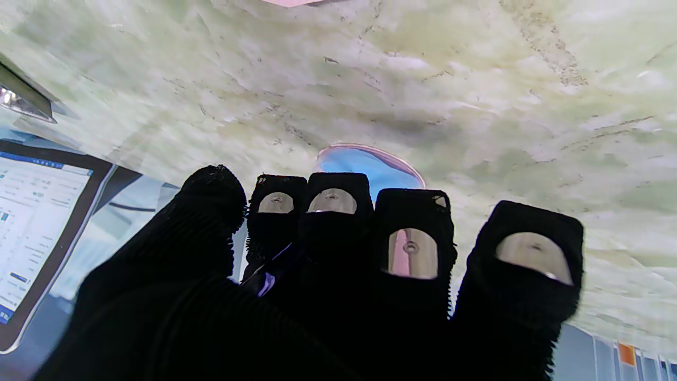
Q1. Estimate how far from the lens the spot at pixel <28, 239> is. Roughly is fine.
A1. 567 mm

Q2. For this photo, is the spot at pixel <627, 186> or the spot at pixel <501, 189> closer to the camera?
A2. the spot at pixel <627, 186>

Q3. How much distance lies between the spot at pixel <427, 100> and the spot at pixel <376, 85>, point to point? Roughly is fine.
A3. 25 mm

